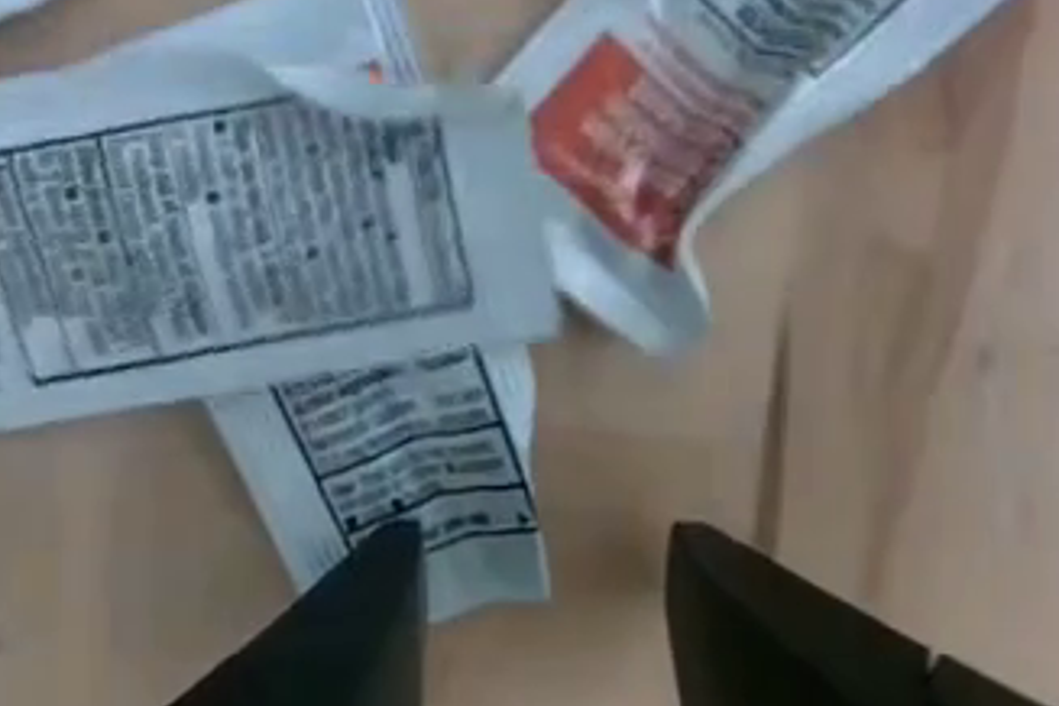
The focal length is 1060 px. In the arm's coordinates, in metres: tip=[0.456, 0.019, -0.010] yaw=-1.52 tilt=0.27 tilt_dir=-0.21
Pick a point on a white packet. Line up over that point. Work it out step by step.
White packet: at (393, 458)
Where the gripper would land: (568, 584)
Gap right in the image ≈ -0.018 m
Gap up in the image ≈ 0.014 m
Image right, in the arm's axes = (cos(yaw), sin(yaw)) = (cos(-1.52), sin(-1.52)) = (0.051, -0.999)
Image up, in the arm's axes = (-sin(yaw), cos(yaw)) = (0.999, 0.051)
Move = gap right × image right + gap up × image up = -0.018 × (0.051, -0.999) + 0.014 × (0.999, 0.051) = (0.013, 0.019) m
Target = tip + move = (0.456, 0.019) + (0.013, 0.019) = (0.469, 0.038) m
Distance to move = √(0.013² + 0.019²) = 0.023 m
Lined up already (within 0.02 m)? 0.023 ≥ 0.02, so no
